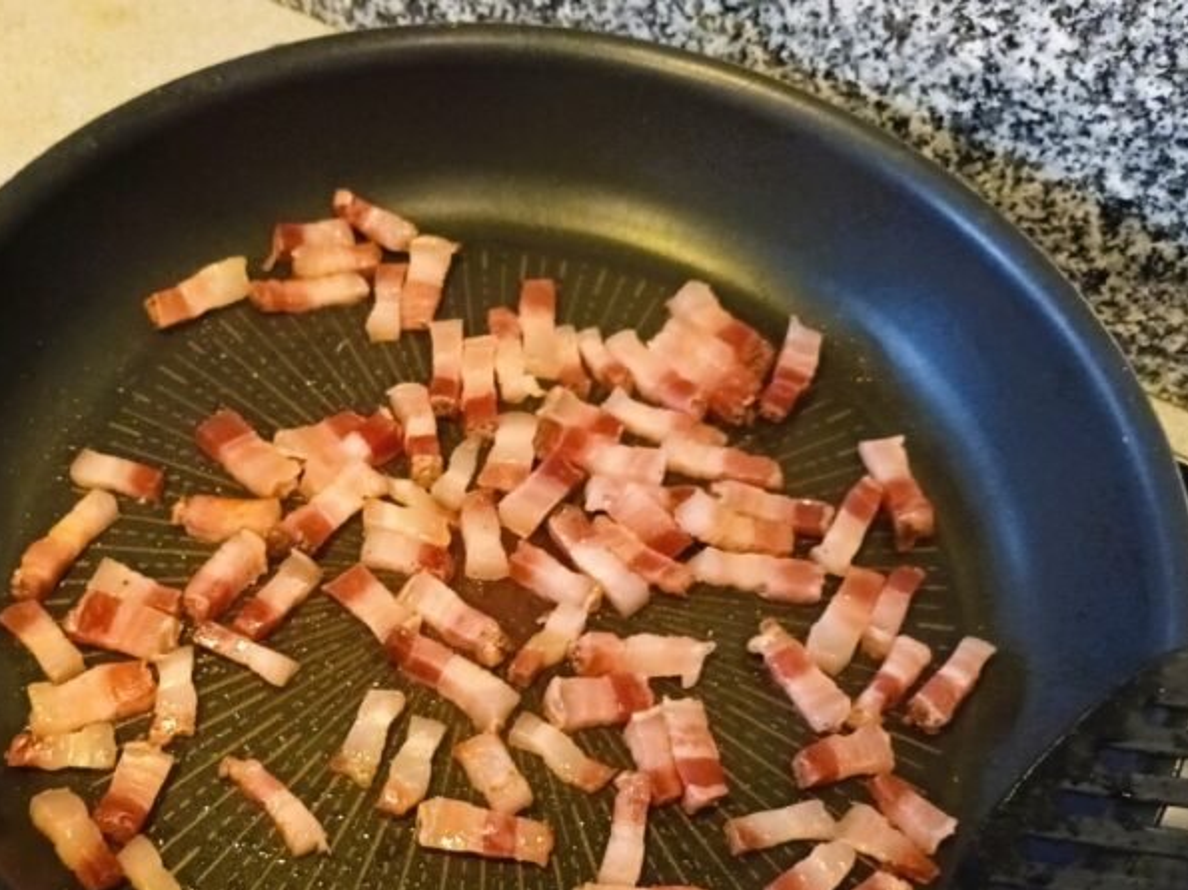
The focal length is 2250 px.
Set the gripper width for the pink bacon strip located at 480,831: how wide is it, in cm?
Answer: 0.9
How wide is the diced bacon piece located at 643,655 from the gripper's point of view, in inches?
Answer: 0.4
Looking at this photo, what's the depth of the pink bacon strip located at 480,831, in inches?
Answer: 17.7
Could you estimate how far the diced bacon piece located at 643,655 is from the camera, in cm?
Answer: 47.2
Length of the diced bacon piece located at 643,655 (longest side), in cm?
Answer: 2.9
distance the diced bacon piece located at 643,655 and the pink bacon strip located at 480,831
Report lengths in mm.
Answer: 55
